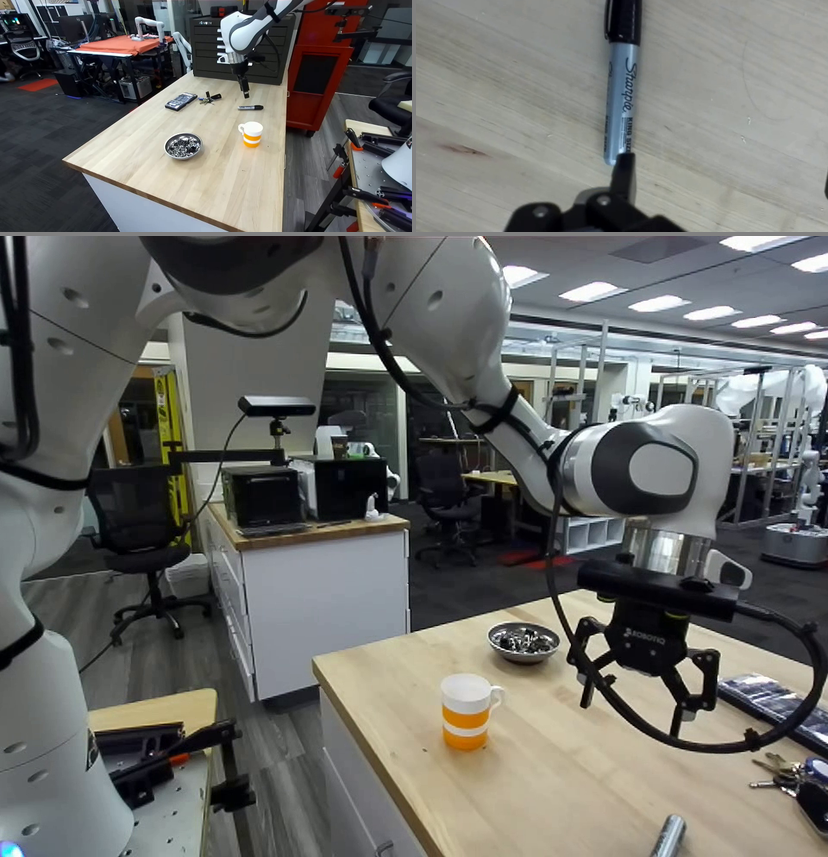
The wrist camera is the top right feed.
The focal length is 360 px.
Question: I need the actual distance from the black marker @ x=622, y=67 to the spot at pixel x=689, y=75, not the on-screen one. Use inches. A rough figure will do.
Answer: 2

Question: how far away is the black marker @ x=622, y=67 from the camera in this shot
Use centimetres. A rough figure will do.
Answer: 27

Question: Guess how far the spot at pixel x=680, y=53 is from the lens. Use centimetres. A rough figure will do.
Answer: 28

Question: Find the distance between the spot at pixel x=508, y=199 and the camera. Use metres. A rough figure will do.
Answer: 0.29

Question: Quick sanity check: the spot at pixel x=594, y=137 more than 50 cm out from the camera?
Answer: no

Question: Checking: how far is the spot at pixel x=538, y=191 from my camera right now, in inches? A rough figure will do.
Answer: 11

